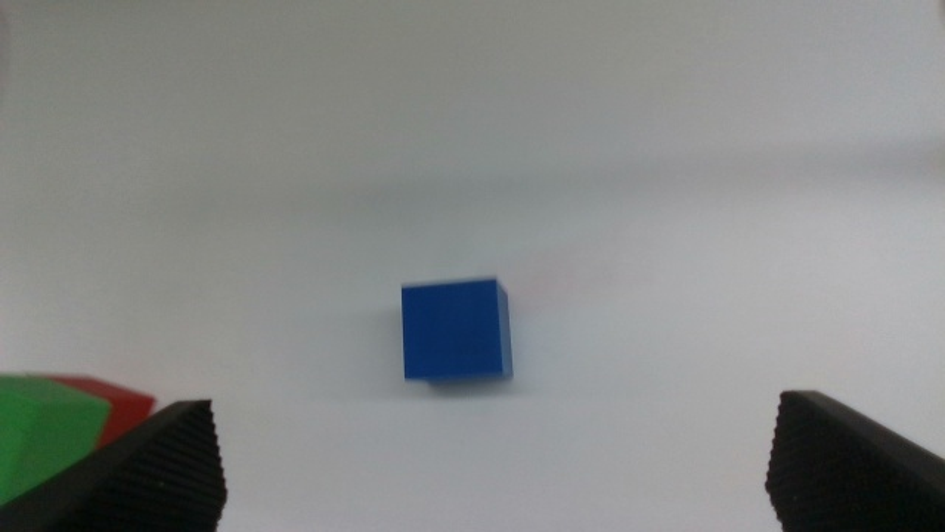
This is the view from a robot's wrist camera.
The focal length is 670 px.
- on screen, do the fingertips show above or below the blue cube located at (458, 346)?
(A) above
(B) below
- (B) below
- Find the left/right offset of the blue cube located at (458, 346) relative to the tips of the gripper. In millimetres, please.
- Left: 14 mm
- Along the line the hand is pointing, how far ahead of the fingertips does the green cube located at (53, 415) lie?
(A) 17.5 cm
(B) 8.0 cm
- (A) 17.5 cm
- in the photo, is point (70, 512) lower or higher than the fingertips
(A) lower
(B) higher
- (A) lower
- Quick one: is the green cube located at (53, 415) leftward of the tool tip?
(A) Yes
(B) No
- (A) Yes
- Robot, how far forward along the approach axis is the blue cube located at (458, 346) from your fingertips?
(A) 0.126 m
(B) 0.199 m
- (B) 0.199 m
